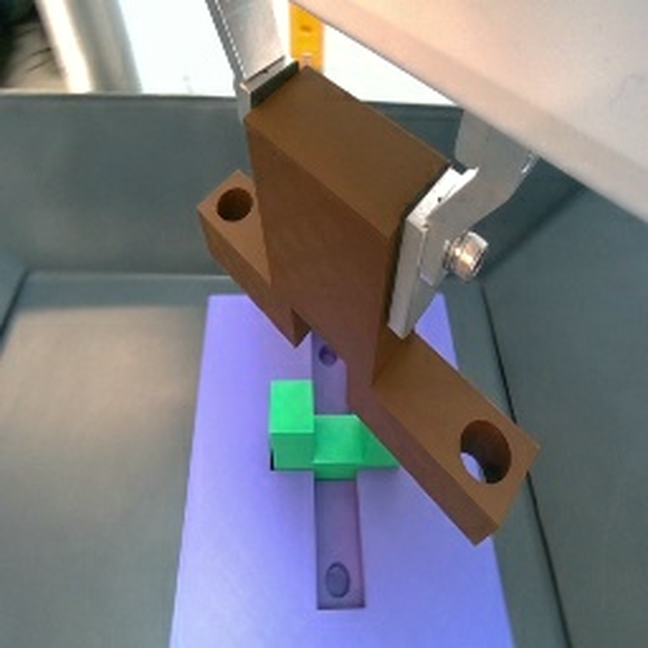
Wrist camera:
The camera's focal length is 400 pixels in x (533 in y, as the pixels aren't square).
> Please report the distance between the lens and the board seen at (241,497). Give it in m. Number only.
0.300
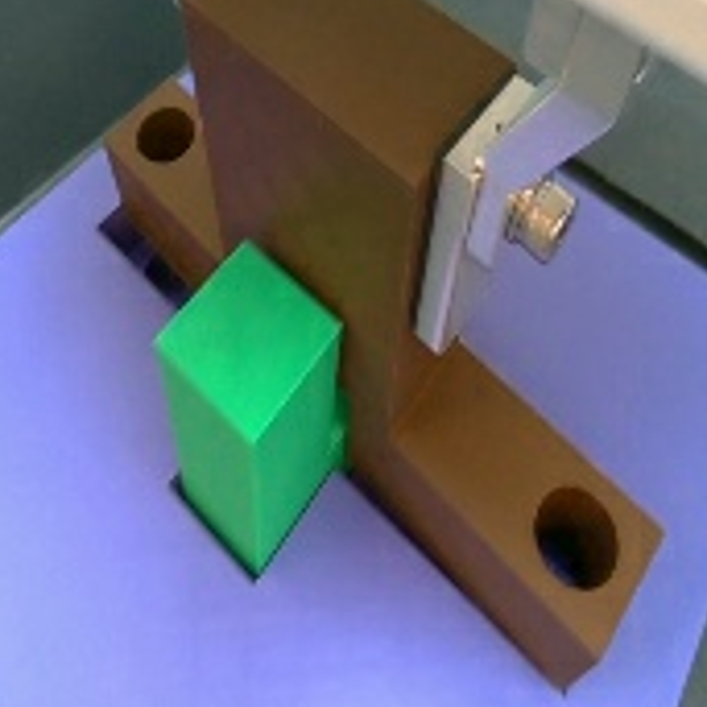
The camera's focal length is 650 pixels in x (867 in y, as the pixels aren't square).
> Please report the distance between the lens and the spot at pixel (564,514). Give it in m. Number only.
0.176
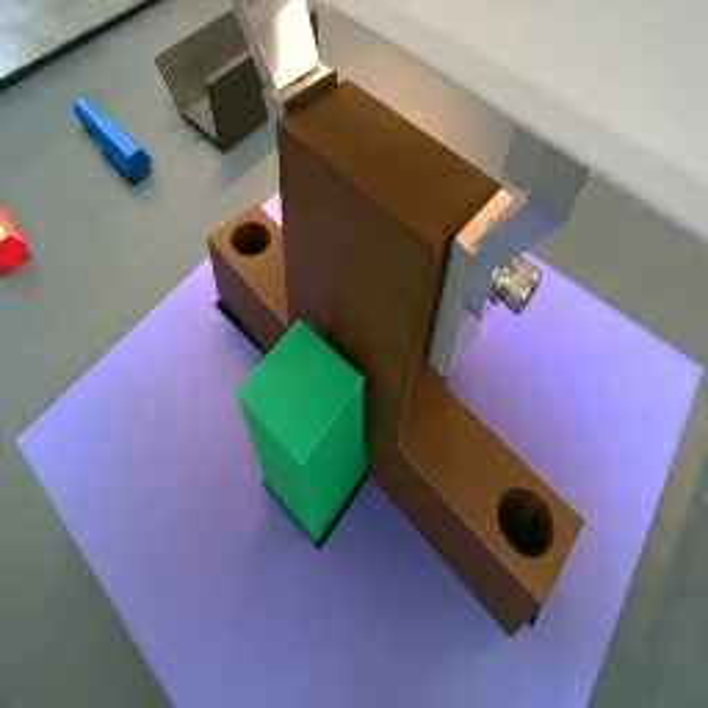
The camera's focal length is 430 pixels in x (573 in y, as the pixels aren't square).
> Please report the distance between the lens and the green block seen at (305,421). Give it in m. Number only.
0.135
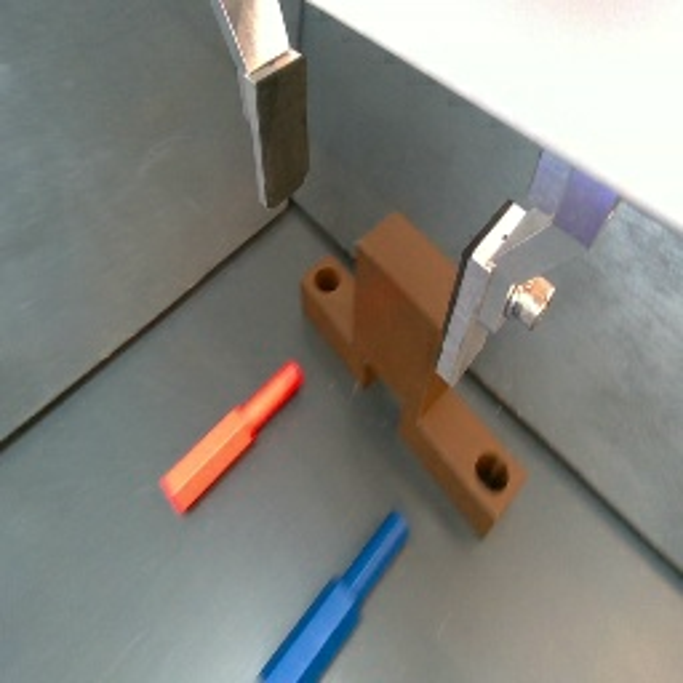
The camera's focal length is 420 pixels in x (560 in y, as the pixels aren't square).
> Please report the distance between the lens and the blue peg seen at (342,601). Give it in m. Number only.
0.221
